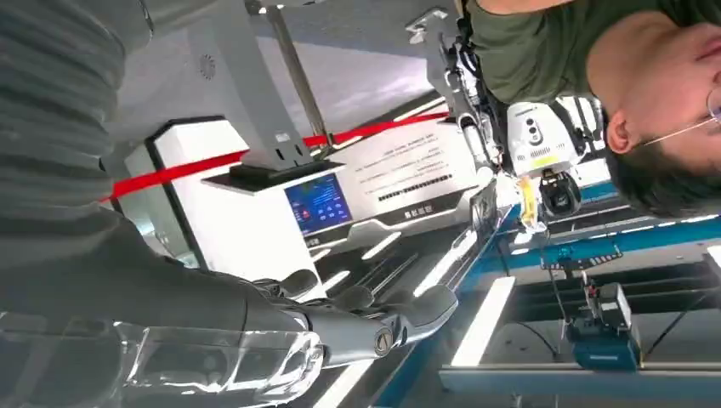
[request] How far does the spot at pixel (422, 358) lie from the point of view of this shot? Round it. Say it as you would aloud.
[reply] Nine feet.
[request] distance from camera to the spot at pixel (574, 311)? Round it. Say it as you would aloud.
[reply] Seven feet.
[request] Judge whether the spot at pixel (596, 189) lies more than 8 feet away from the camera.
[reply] Yes.
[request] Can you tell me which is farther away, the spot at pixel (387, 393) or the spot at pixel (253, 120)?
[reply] The spot at pixel (387, 393).
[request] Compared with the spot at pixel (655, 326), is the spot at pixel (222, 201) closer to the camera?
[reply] No.
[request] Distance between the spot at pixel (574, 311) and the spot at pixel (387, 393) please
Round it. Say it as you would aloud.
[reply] Four feet.
